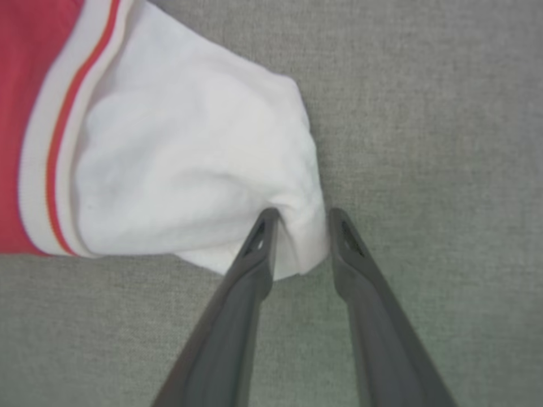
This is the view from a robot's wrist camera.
Input: Depth order question: does the spot at pixel [227, 95] come after the spot at pixel [46, 347] going away from the camera?
Output: no
Input: Estimate the true distance between the spot at pixel [529, 303] and the spot at pixel [227, 95]. [inches] Digits only.
Output: 5.8
Input: For this image, determine the depth of the spot at pixel [291, 353]. [inches] Digits only.
Output: 4.6
Input: From where this photo was taken, how far away is the spot at pixel [255, 202]? [inches] Digits only.
Output: 4.1
Input: what is distance of the spot at pixel [494, 258] to the camera
[inches] Digits only.
Output: 4.0
Input: I want to know how far the spot at pixel [529, 303] is from the camera. [inches] Digits only.
Output: 3.9
Input: How far is the spot at pixel [542, 55] located from the spot at pixel [255, 202]? [inches] Digits only.
Output: 5.2
Input: From where this photo was taken, how far away is the spot at pixel [542, 55]? [inches] Digits only.
Output: 3.9
